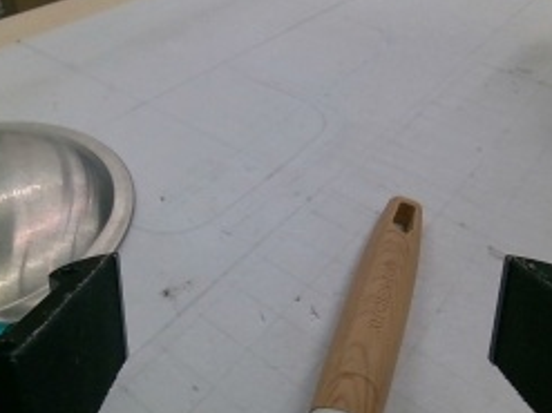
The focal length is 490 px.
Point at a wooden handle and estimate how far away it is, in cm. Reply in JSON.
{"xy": [372, 320], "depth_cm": 16.8}
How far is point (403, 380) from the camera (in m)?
0.174
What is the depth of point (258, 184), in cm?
24.5
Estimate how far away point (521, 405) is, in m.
0.169
